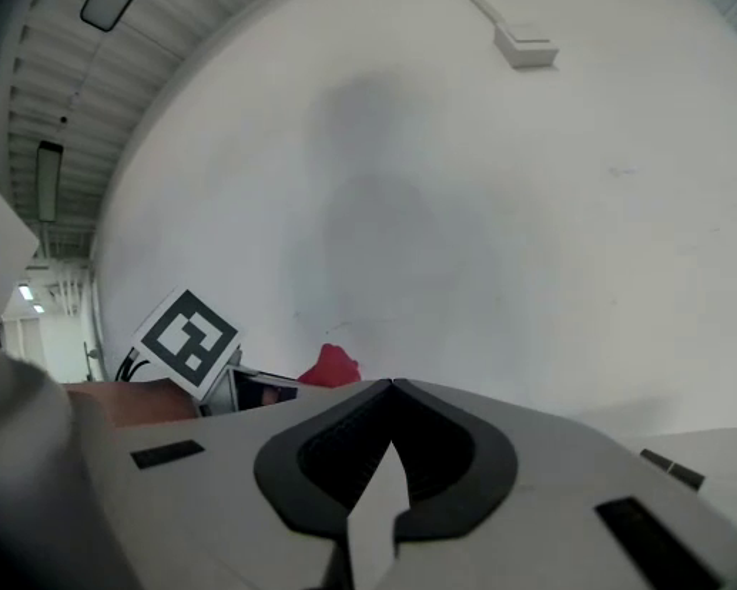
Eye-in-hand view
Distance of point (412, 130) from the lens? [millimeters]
263
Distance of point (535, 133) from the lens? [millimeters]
198
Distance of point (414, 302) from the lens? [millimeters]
296
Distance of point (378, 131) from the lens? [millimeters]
281
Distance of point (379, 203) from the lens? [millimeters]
295
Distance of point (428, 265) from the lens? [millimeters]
282
